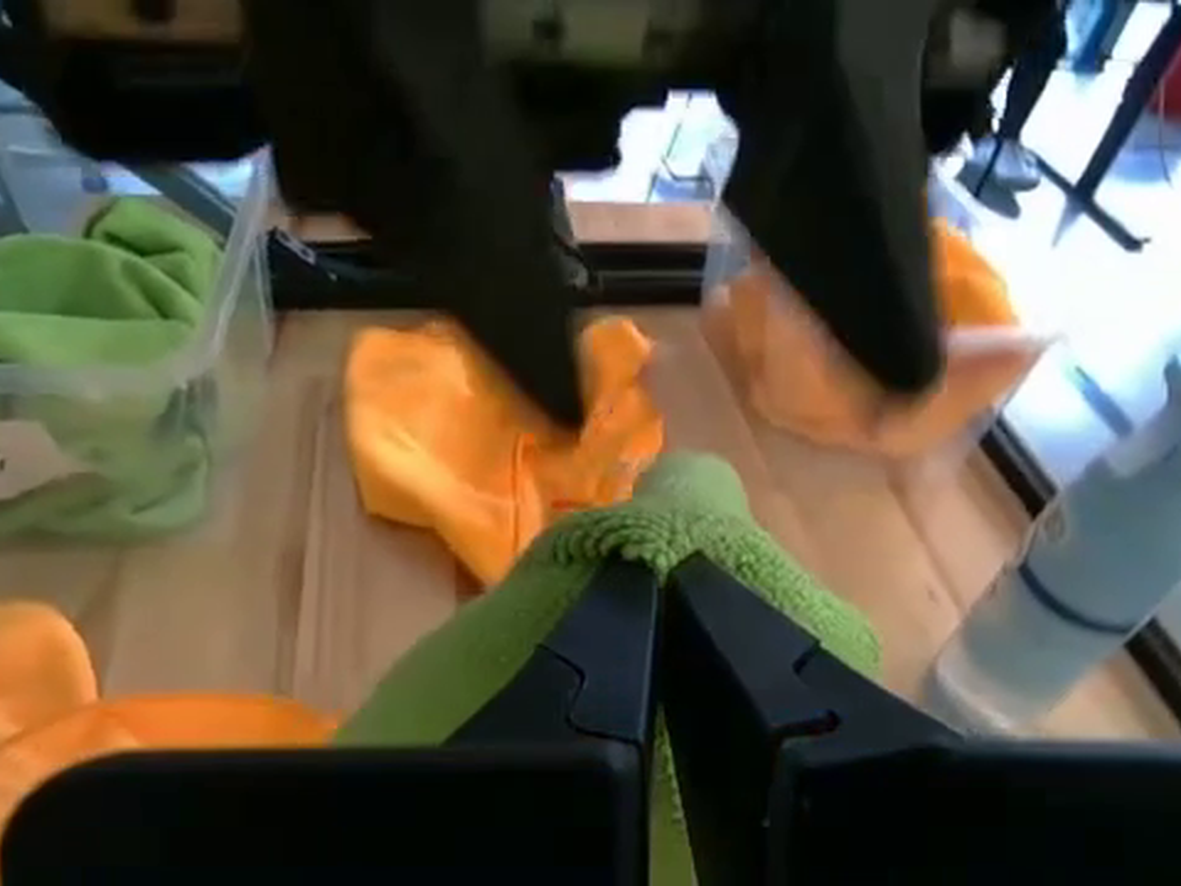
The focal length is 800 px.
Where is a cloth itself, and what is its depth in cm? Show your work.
Pixel: (471, 471)
Endpoints: (351, 455), (661, 447)
Apparent size = √((661 - 351)² + (455 - 447)²) = 310 px
Physical size ≈ 20.9 cm
Depth = focal length · physical size / apparent size = 800 · 20.9 / 310 = 53.9 cm
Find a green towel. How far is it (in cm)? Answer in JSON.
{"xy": [685, 518], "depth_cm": 10.9}
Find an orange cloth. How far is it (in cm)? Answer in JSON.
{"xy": [815, 395], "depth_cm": 55.8}
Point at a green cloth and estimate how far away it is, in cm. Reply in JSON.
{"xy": [89, 299], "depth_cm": 46.4}
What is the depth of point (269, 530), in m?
0.493
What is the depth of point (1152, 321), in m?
2.550
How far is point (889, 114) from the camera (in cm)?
11.7
